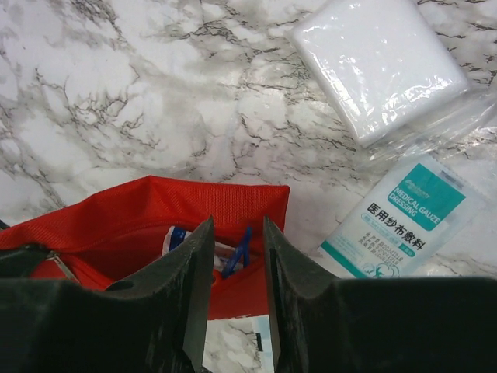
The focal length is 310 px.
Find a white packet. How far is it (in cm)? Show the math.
Location: (422, 203)
Endpoints: (352, 274), (453, 172)
Span in the image = √((453 − 352)² + (274 − 172)²) = 144 px
Actual span ≈ 9.9 cm
Distance from the camera = focal length × actual span ÷ span in the image = 310 × 9.9 ÷ 144 = 21.3 cm
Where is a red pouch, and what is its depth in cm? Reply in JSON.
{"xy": [107, 236], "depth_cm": 18.3}
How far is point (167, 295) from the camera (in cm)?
6.7
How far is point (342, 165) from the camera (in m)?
0.224
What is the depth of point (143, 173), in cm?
30.5
